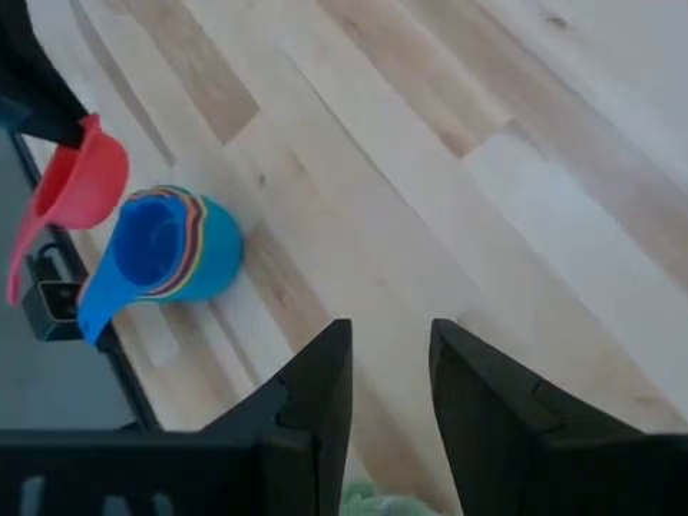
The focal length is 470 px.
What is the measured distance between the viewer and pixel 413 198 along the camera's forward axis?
0.322 meters

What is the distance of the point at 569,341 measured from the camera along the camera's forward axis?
0.897 feet

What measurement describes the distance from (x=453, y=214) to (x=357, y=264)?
7.6 cm

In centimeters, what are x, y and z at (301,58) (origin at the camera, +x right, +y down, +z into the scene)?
(-3.4, -15.9, 37.0)

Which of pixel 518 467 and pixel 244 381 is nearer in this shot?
pixel 518 467

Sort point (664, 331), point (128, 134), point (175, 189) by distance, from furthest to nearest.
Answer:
1. point (128, 134)
2. point (175, 189)
3. point (664, 331)

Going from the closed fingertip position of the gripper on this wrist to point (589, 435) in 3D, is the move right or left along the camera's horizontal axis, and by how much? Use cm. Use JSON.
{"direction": "right", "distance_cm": 1.9}

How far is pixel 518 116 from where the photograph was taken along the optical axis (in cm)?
29.8

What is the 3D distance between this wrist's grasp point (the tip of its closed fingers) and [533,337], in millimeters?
204

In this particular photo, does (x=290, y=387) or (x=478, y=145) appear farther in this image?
(x=478, y=145)

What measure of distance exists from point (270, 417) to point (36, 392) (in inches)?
78.78

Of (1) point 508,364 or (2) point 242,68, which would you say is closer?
(1) point 508,364

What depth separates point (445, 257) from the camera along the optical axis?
30.8cm

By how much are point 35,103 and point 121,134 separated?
0.213 m

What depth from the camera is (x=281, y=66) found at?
377 mm

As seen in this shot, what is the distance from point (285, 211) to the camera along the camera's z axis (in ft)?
1.188

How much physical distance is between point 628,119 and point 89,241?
0.455 metres

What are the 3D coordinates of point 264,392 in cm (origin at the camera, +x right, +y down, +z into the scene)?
(-1.2, 2.0, 7.0)

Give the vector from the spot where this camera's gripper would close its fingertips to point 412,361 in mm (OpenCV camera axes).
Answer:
(34, 50, 202)

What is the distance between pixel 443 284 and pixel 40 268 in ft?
1.174

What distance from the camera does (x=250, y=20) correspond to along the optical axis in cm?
39.6

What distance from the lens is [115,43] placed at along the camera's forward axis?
1.514ft

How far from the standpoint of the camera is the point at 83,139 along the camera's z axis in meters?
0.265

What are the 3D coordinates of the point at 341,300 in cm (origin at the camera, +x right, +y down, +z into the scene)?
(-0.1, 3.1, 33.6)

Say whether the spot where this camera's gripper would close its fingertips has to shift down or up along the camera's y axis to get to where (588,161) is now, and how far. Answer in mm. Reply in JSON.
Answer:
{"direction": "up", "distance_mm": 79}

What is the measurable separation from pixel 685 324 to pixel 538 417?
0.250m

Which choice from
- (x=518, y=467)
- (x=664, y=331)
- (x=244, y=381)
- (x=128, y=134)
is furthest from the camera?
(x=128, y=134)
